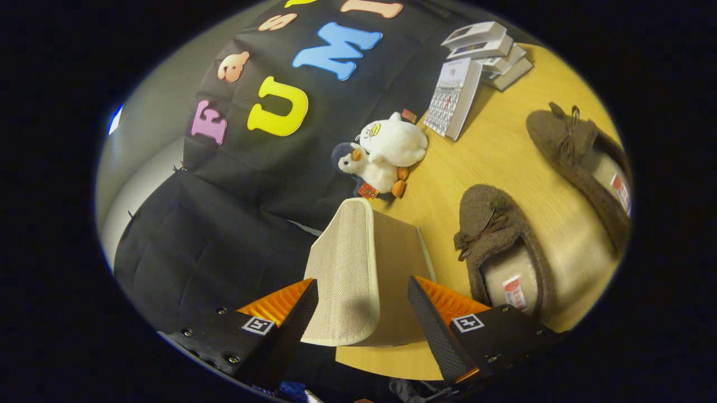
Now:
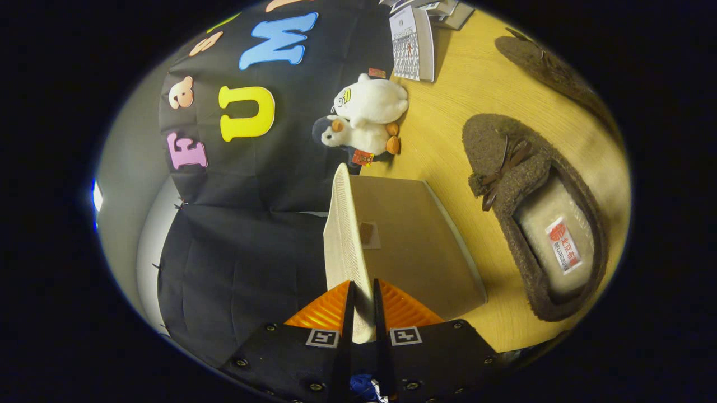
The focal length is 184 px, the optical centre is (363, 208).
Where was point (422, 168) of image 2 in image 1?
[418, 216]
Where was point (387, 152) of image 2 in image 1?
[391, 193]
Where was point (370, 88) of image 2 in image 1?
[398, 130]
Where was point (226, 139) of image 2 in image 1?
[249, 126]
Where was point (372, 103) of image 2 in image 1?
[394, 144]
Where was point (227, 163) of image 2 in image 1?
[240, 149]
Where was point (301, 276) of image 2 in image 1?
[264, 278]
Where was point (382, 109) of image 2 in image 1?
[401, 153]
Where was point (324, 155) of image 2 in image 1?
[330, 176]
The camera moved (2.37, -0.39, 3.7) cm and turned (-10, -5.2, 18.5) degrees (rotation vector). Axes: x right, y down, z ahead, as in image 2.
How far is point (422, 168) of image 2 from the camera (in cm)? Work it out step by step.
Match in image 1: (418, 216)
Lens distortion: too large to triangulate
Depth by eye: about 36.9 cm
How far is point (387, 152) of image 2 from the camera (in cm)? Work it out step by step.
Match in image 1: (391, 193)
Lens distortion: too large to triangulate
Depth by eye: about 47.3 cm
